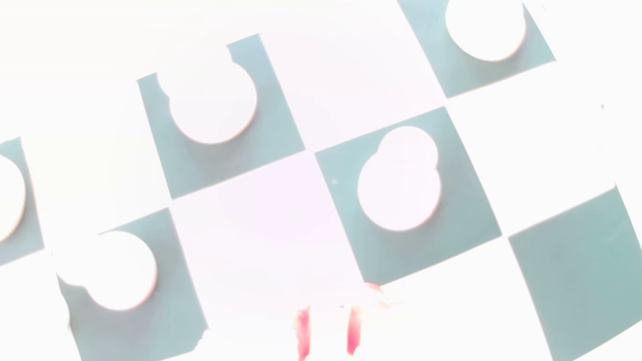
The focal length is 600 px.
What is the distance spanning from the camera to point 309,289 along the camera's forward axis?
140 mm

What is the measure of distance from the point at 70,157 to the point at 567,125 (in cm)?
13.6

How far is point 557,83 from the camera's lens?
151 mm

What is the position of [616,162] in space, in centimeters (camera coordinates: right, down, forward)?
(8.1, -0.5, 14.5)

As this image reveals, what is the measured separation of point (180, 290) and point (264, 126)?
0.05 metres

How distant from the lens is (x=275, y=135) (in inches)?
5.95

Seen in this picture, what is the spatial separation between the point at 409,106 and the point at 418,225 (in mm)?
31

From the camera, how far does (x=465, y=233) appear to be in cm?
14.2

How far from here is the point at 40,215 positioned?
0.487 feet

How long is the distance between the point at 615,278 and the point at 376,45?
0.09 meters

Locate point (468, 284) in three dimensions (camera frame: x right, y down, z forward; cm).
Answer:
(3.6, 2.5, 13.8)

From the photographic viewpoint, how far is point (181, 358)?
0.14 m

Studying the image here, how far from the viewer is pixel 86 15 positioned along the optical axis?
16.5 cm

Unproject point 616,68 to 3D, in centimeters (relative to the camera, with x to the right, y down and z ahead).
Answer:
(8.8, -3.3, 15.2)

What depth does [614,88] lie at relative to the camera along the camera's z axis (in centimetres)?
15.1

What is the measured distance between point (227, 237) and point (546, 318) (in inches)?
3.24

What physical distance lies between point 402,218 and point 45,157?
0.324 ft

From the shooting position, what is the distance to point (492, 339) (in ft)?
0.44
